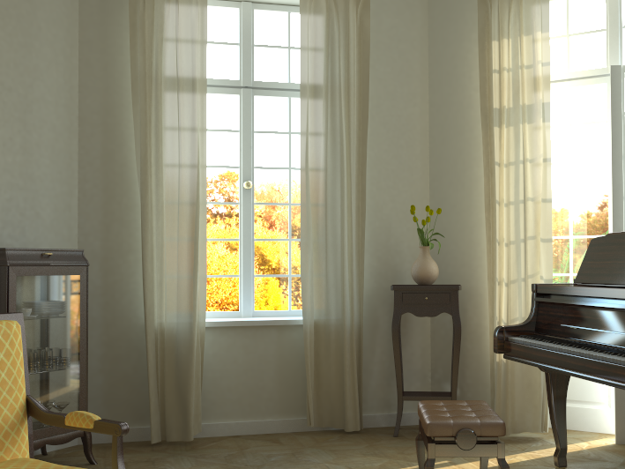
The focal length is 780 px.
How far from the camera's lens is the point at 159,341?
568 centimetres

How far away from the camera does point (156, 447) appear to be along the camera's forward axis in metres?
5.54

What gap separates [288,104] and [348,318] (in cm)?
183

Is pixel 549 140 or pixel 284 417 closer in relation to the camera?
pixel 549 140

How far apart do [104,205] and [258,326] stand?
1441 mm

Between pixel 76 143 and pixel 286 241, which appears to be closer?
pixel 76 143

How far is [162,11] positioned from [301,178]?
1.57 m

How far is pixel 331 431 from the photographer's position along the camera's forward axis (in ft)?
19.6

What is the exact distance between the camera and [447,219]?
20.3 ft

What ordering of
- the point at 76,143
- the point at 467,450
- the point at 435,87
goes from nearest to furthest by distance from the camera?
the point at 467,450
the point at 76,143
the point at 435,87

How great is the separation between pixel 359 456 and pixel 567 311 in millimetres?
1799

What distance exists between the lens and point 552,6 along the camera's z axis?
609 centimetres

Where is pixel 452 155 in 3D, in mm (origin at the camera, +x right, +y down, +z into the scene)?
(1116, -628, 6178)

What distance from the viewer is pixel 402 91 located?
6268 mm

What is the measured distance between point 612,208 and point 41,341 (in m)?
3.91

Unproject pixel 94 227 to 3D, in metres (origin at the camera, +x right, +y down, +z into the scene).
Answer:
(-1.57, -0.05, 5.76)

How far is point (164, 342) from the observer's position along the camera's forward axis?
18.7 ft

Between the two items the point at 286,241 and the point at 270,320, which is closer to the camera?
the point at 270,320

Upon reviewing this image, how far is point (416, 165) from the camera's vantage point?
6.27m

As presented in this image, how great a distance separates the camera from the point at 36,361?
188 inches

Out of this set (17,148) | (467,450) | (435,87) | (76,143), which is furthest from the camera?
(435,87)

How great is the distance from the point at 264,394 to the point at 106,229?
1694 mm

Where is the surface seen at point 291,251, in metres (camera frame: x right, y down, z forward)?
(-0.17, 0.14, 6.35)
